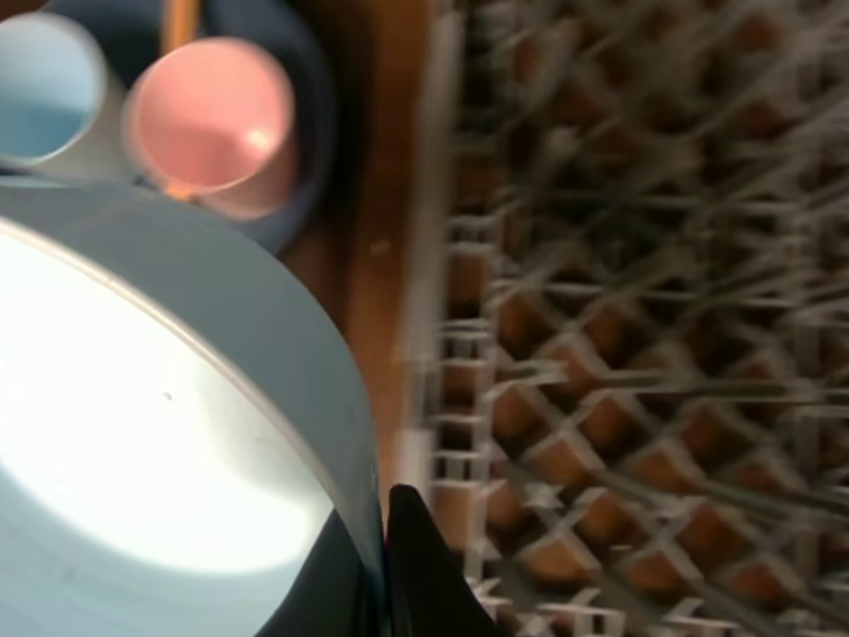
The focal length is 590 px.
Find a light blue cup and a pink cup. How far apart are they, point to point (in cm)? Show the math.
Light blue cup: pixel (35, 93), depth ≈ 31.4 cm
Pink cup: pixel (212, 98), depth ≈ 30.6 cm
Difference across the image ≈ 9.9 cm
Depth difference = 31.4 − 30.6 = 0.8 cm
Straight-line distance = √(difference across the image² + depth difference²) = √(9.9² + 0.8²) = 9.9 cm
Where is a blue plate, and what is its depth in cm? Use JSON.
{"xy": [127, 28], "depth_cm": 35.5}
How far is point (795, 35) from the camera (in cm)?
34.0
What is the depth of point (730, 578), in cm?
31.3
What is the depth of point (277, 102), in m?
0.281
